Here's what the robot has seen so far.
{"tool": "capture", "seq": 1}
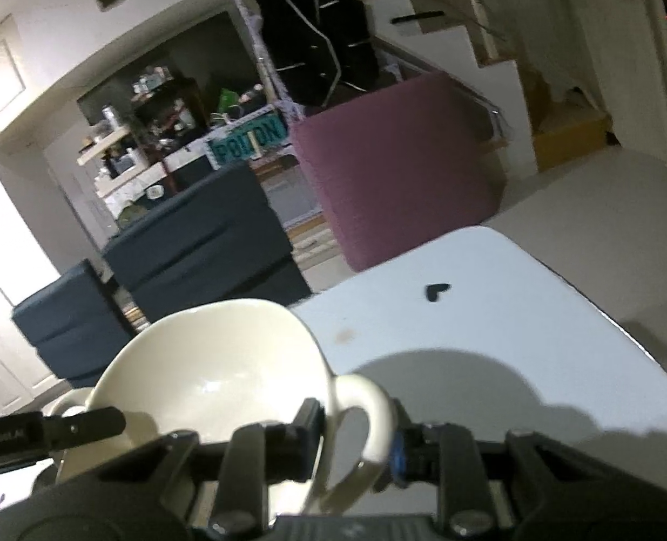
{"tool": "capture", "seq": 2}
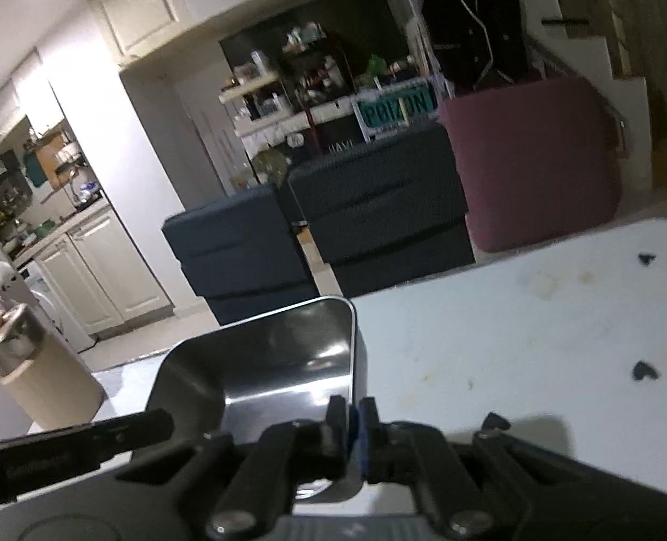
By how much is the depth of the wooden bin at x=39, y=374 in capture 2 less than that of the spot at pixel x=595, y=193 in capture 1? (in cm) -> 121
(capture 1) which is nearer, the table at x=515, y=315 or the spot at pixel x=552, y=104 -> table at x=515, y=315
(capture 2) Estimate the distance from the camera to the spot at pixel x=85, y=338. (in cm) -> 268
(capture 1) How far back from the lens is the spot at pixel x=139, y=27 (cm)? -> 134
